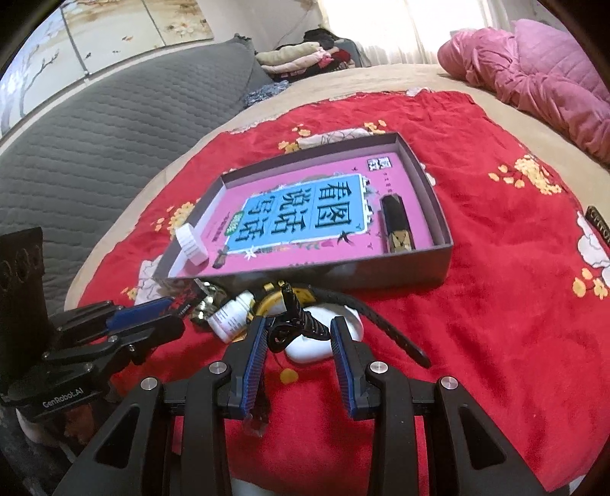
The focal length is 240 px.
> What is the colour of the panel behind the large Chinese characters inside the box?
The panel is blue.
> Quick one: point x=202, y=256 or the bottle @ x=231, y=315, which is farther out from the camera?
point x=202, y=256
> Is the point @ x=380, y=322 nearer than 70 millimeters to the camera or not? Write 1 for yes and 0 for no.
0
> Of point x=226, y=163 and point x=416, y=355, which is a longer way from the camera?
point x=226, y=163
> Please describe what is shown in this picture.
A black two-fingered gripper is positioned over a bed with a red floral cover, holding a dark item near a shallow box and several small objects, with folded clothes and a pink quilt in the background.
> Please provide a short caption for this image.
A robotic gripper handles small items beside a shallow box on a bed.
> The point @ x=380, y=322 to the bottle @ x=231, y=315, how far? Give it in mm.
~121 millimeters
